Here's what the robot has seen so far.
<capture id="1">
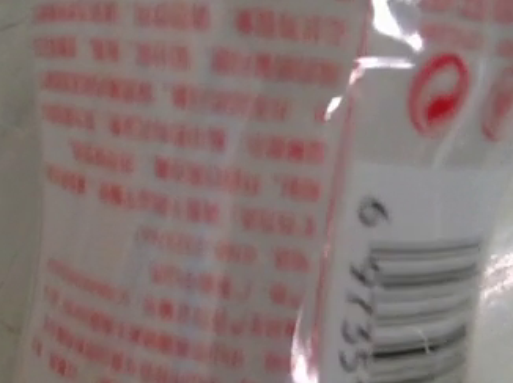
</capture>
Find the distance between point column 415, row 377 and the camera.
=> 6.6 centimeters.
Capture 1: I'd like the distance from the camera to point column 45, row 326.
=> 6.7 centimeters.
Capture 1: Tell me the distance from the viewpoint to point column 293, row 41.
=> 6.3 centimeters.
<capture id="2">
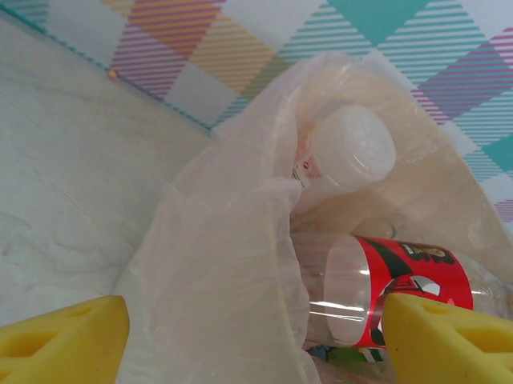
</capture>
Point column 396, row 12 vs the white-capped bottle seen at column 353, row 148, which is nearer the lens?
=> The white-capped bottle seen at column 353, row 148.
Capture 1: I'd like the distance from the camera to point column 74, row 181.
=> 6.6 centimeters.
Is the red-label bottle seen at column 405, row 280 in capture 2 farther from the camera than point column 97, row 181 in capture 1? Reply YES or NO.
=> YES.
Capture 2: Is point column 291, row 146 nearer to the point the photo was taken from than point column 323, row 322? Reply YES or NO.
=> YES.
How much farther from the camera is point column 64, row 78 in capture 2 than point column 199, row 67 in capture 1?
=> 33.9 centimeters.
